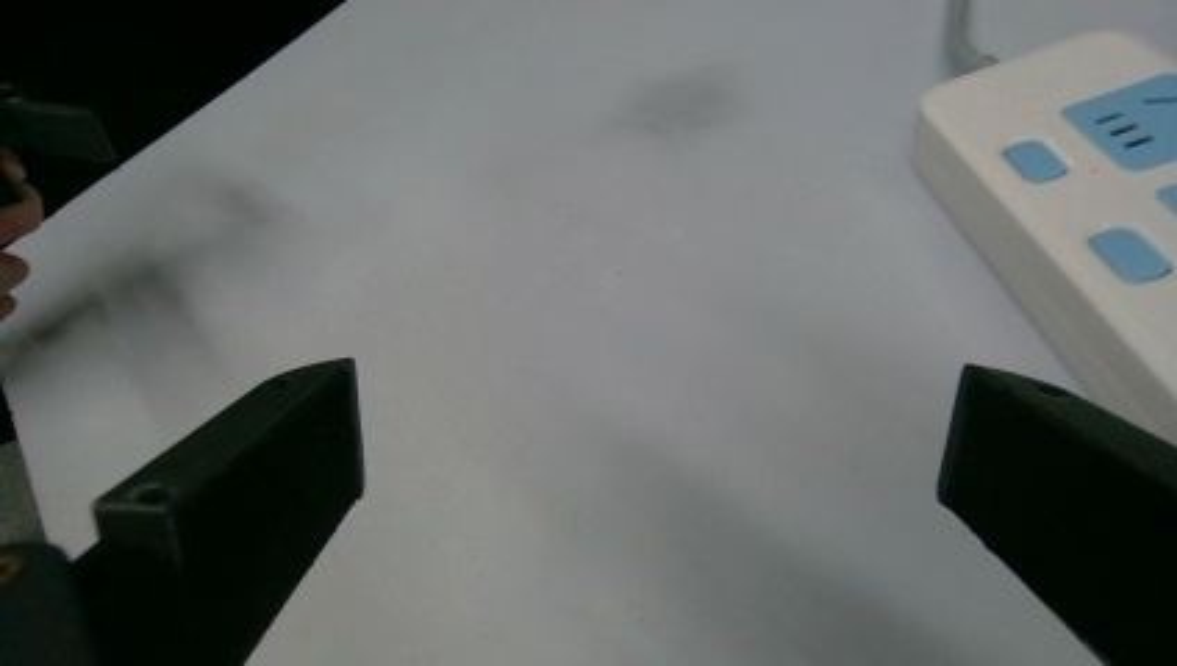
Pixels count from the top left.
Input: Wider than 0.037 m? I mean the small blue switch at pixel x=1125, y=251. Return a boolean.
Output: false
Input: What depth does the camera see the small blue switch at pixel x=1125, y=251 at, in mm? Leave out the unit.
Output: 158
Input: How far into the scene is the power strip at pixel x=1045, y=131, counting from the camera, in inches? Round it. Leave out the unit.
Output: 7
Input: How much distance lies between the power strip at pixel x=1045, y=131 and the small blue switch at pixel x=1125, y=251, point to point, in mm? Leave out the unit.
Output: 51
